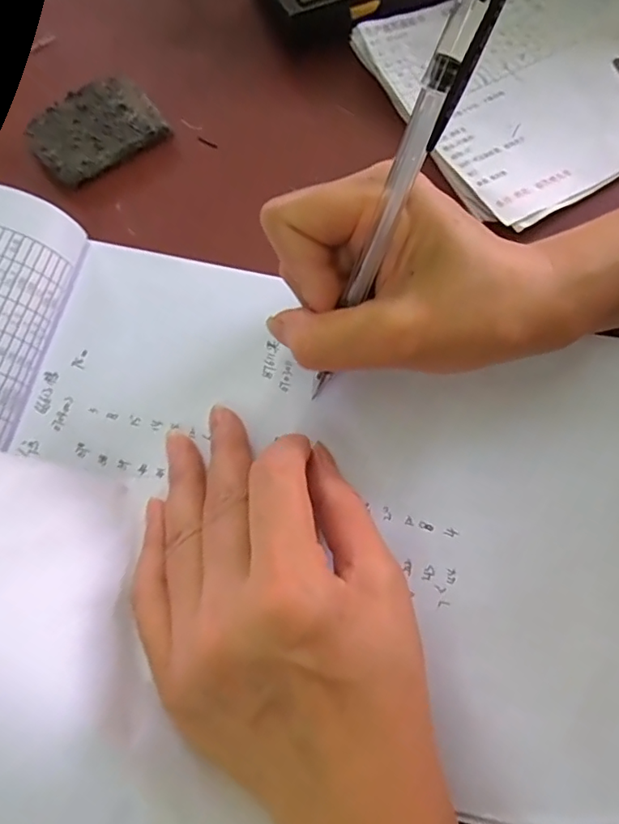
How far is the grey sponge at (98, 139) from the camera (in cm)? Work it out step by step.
Edge pixels: (36, 159), (148, 97)
True size ~ 6.9 cm
Size in pixels = sqrt((148 - 36)**2 + (159 - 97)**2) = 128 px
Focal length ~ 530 px
Depth = focal length * true size / size in pixels = 530 * 6.9 / 128 = 28.6 cm
